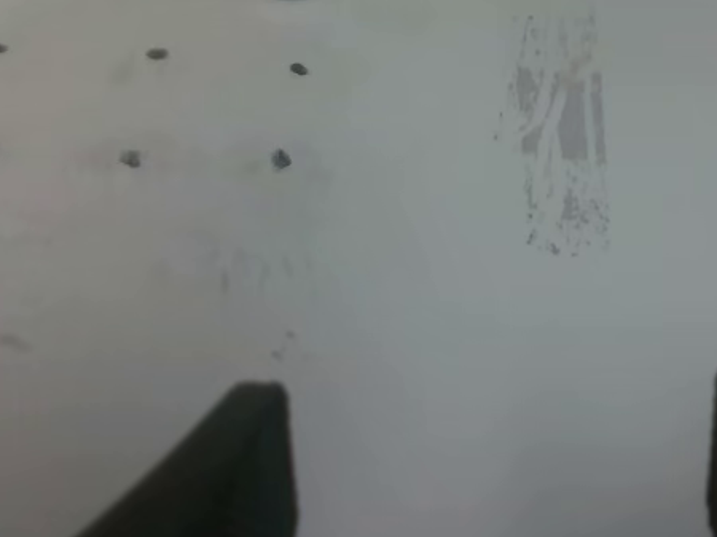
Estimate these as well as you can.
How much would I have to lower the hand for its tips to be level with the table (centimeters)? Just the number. 25
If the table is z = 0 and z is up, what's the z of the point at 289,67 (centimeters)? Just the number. 0
